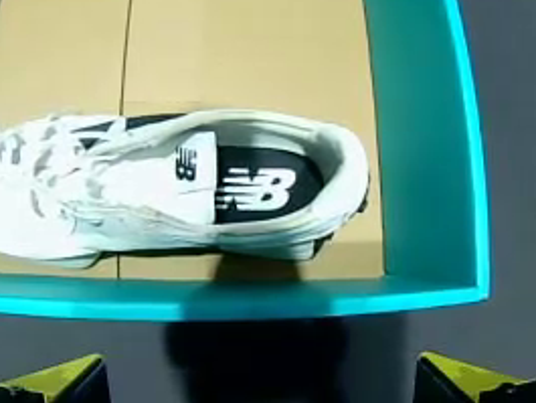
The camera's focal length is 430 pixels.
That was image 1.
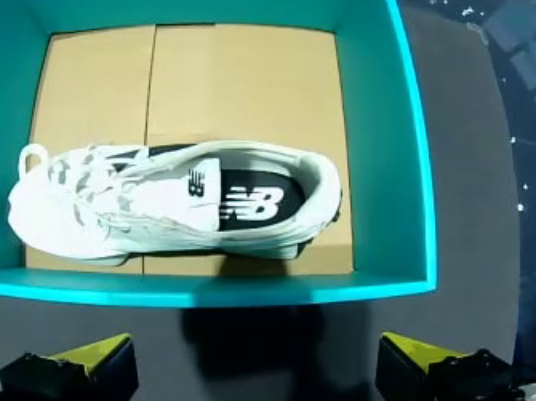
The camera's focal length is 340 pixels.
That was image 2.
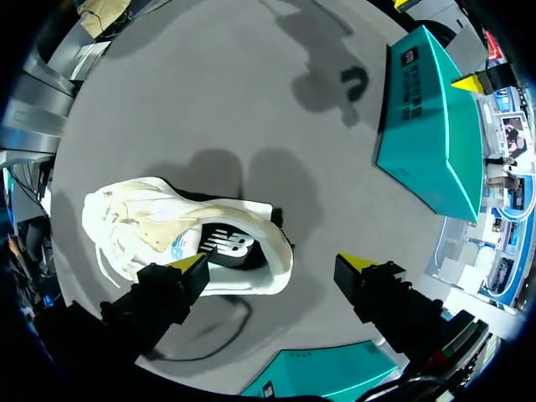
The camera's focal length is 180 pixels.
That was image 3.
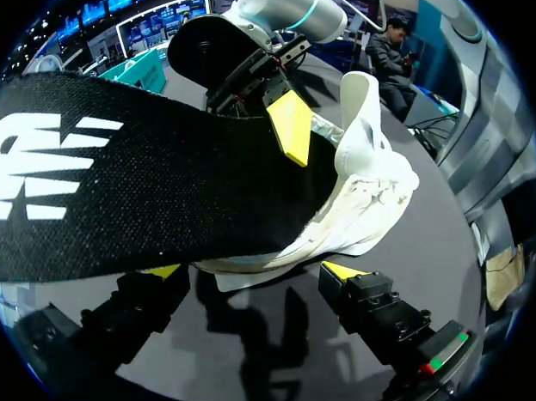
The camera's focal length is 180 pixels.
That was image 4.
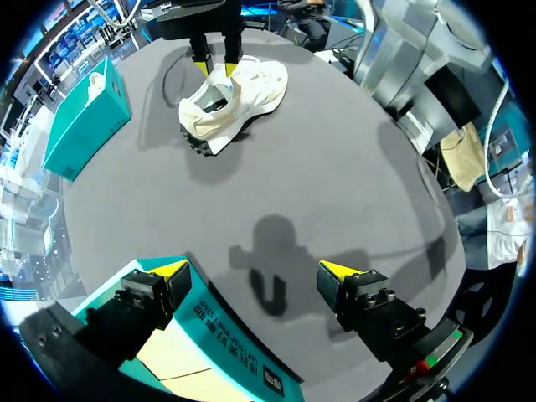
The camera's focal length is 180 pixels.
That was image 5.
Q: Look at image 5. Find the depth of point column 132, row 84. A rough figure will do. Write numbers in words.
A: Forty centimetres
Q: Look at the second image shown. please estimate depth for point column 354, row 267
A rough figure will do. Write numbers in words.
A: Thirty-four centimetres
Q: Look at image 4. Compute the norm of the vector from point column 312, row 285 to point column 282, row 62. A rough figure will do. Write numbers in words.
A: Twenty-one centimetres
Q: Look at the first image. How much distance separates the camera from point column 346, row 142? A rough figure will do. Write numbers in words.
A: Twenty-one centimetres
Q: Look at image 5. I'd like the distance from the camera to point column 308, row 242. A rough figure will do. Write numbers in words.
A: Twenty-nine centimetres
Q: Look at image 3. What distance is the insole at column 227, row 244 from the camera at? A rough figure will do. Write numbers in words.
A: Nineteen centimetres
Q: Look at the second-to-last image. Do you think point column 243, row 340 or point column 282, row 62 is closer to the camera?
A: Point column 282, row 62
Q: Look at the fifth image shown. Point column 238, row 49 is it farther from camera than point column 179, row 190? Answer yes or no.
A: No
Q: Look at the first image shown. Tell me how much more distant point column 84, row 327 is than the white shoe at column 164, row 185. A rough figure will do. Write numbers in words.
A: Eight centimetres
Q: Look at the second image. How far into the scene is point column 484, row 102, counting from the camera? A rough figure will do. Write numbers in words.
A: Forty-one centimetres
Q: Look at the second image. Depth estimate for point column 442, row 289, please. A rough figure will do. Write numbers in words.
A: Thirty-five centimetres
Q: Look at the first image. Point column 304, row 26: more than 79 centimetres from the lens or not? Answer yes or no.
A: No
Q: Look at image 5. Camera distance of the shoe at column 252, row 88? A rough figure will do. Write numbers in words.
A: Twenty-eight centimetres
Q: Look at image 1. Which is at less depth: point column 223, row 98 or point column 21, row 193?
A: Point column 21, row 193
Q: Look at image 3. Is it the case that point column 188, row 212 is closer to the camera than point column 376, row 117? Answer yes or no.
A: Yes
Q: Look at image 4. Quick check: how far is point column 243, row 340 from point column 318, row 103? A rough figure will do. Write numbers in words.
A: Forty-three centimetres
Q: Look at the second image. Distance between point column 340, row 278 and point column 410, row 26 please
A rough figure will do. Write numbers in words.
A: Thirty-seven centimetres
